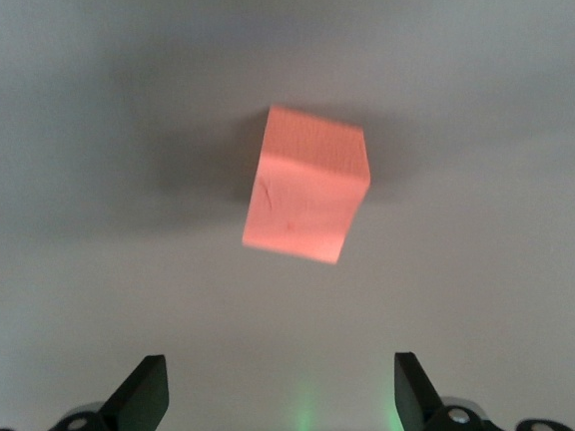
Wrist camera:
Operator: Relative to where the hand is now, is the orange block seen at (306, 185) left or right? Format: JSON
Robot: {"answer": "right"}
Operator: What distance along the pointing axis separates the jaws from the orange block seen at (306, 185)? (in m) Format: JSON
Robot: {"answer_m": 0.049}
